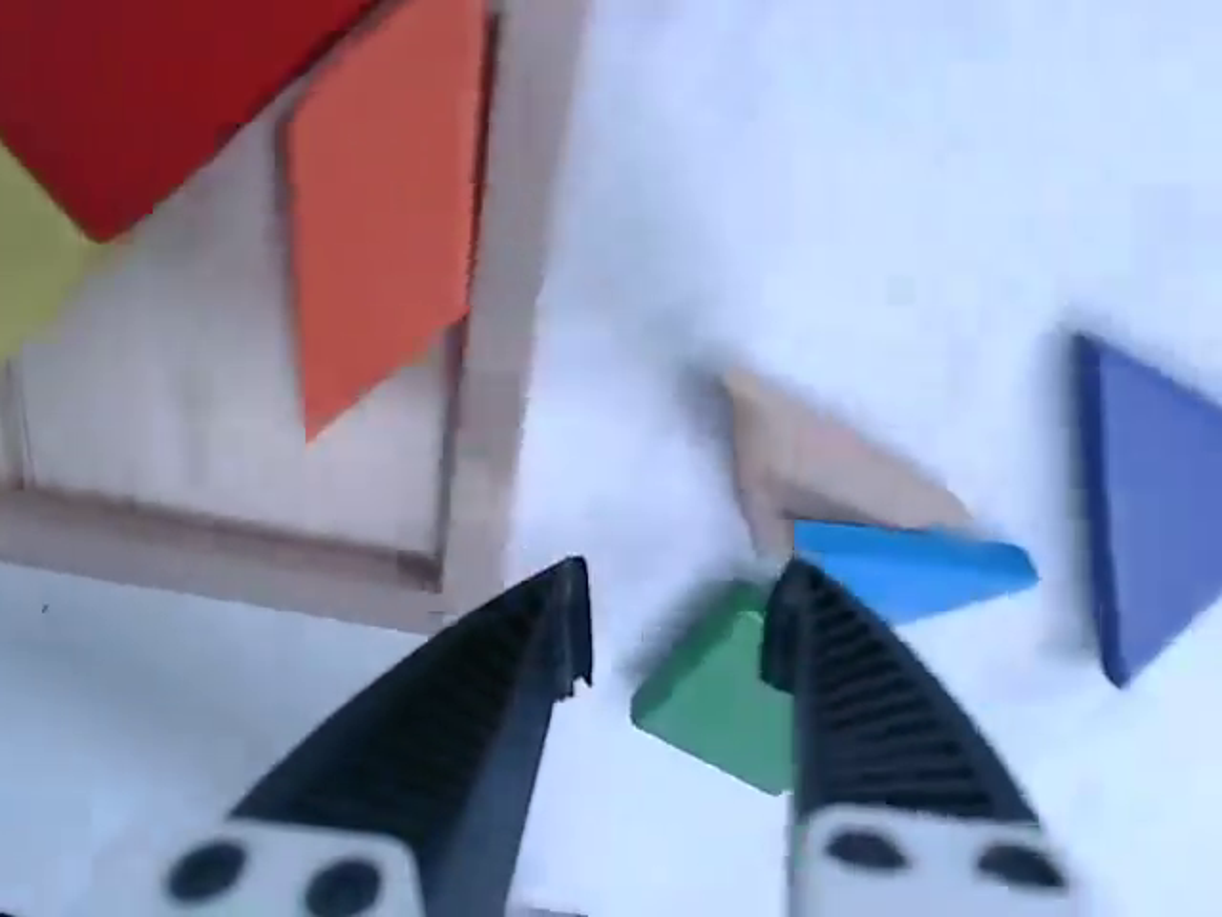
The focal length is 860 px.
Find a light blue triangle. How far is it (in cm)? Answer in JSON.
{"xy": [909, 574], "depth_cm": 13.7}
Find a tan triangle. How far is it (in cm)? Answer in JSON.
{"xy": [804, 467], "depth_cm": 13.6}
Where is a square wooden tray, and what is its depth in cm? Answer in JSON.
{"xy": [159, 467], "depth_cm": 14.6}
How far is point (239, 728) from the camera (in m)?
0.176
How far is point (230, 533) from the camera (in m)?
0.151
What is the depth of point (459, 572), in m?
0.147
